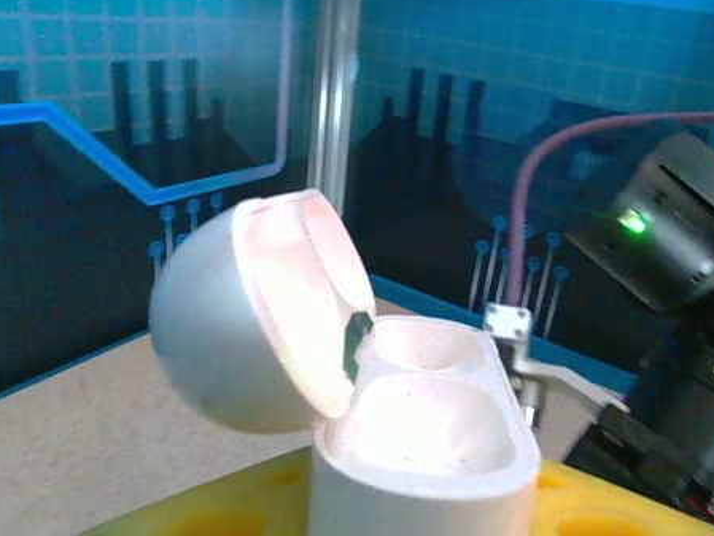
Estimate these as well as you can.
depth of the white charging case @ (x=417, y=479)
(in inches) Digits only.
1.9
what is distance of the point at (x=64, y=493) to the camera
(in inches) Digits only.
19.8
Give me the range from the camera to the point at (x=204, y=147). (in inches) Digits only.
29.1
Does the camera see the point at (x=357, y=177) at a greater distance than the point at (x=501, y=18)? Reply YES or NO.
YES
